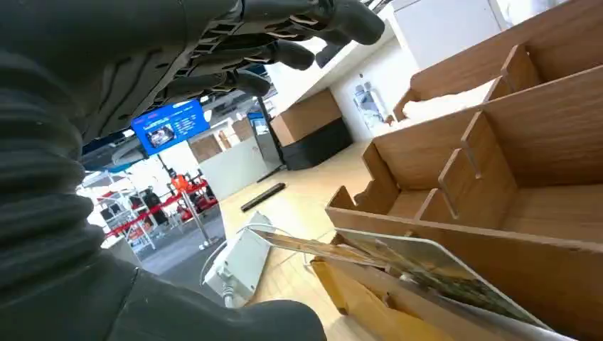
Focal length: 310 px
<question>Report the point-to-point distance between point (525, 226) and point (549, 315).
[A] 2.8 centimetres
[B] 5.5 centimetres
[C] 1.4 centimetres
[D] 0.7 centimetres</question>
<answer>[B] 5.5 centimetres</answer>
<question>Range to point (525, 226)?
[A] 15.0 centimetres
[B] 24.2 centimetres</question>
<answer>[A] 15.0 centimetres</answer>
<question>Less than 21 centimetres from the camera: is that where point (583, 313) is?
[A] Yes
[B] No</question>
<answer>[A] Yes</answer>
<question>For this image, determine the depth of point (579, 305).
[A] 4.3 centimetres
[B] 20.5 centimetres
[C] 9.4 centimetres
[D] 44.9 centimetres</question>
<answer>[C] 9.4 centimetres</answer>
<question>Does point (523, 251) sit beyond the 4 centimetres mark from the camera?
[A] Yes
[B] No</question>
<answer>[A] Yes</answer>
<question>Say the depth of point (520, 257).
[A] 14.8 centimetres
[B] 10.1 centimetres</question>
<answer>[B] 10.1 centimetres</answer>
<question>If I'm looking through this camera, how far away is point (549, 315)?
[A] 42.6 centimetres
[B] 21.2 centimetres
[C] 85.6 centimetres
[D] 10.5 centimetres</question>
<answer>[D] 10.5 centimetres</answer>
